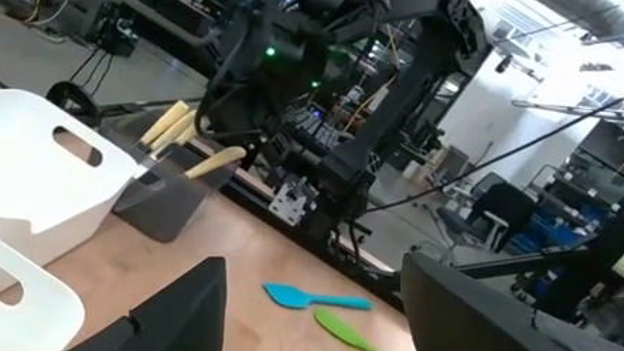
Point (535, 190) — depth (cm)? I'd say 487.0 cm.
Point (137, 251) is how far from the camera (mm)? 449 mm from the camera.
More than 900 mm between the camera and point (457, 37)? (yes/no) no
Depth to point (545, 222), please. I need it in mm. The camera is 4758 mm from point (545, 222).
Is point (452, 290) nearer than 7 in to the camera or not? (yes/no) yes
